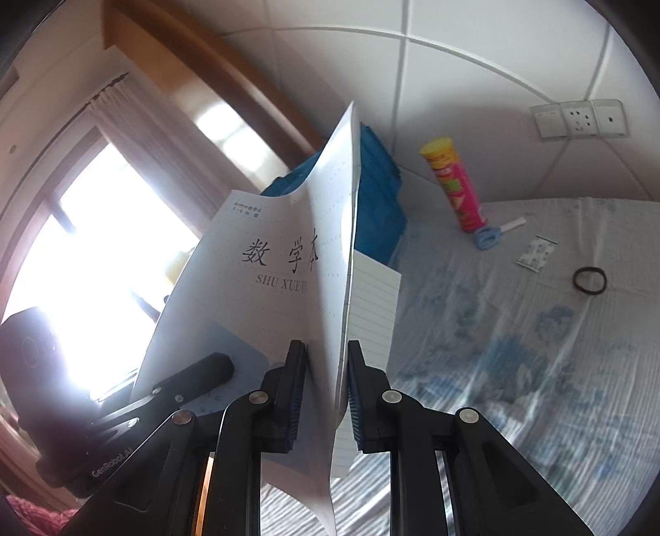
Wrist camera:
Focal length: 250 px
the blue crate at [379, 193] distance from viewpoint ... 521mm
front-most of the pale blue bedspread at [515, 350], the small sachet at [535, 254] ... the pale blue bedspread
the surface at [146, 270] range from camera ... 1430mm
the surface at [383, 193] depth value ... 531mm
